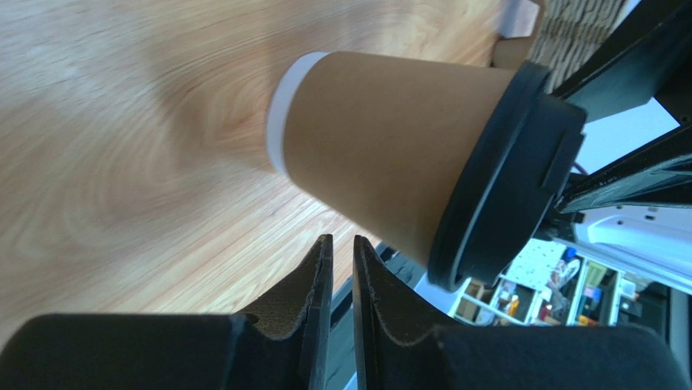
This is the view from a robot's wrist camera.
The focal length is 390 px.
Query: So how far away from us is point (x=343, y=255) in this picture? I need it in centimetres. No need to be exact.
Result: 29
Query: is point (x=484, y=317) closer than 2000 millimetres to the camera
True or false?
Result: False.
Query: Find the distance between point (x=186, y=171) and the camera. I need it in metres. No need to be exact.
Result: 0.14
